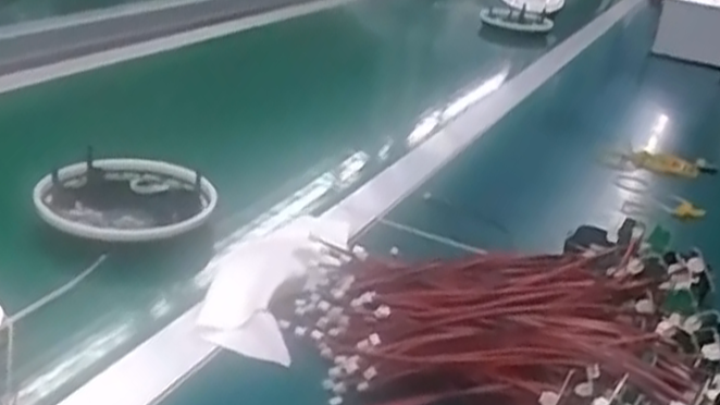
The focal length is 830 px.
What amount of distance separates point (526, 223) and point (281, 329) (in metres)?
0.454

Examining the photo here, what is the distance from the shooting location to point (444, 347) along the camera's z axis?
485 millimetres

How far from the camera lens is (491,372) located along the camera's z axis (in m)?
0.467

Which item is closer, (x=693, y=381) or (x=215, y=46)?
(x=693, y=381)

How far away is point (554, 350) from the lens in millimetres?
471

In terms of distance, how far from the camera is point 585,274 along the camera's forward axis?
1.776ft

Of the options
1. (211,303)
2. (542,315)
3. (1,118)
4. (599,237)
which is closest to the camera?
(542,315)

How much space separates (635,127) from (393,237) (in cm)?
105.3

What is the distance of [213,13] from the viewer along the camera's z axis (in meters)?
1.912

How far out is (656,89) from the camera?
4.676 ft

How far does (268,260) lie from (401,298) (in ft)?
0.354

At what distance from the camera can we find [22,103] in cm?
200.6

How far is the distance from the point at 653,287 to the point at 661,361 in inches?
2.74

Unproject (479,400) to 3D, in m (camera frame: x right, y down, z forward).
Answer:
(0.065, 0.108, 0.458)

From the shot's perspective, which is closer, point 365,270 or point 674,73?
point 365,270

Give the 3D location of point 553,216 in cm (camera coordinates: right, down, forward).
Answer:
(20.9, 1.5, 89.9)

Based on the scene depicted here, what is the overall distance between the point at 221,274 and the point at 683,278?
0.980ft

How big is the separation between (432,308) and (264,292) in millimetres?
117

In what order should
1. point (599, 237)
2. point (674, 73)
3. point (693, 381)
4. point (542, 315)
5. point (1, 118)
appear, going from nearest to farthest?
1. point (693, 381)
2. point (542, 315)
3. point (599, 237)
4. point (674, 73)
5. point (1, 118)

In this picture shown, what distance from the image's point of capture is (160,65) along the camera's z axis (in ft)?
6.742

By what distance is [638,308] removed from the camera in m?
0.509

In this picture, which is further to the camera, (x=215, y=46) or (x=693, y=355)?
(x=215, y=46)

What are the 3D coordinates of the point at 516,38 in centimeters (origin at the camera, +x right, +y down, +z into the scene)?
(27.8, -29.1, 147.9)
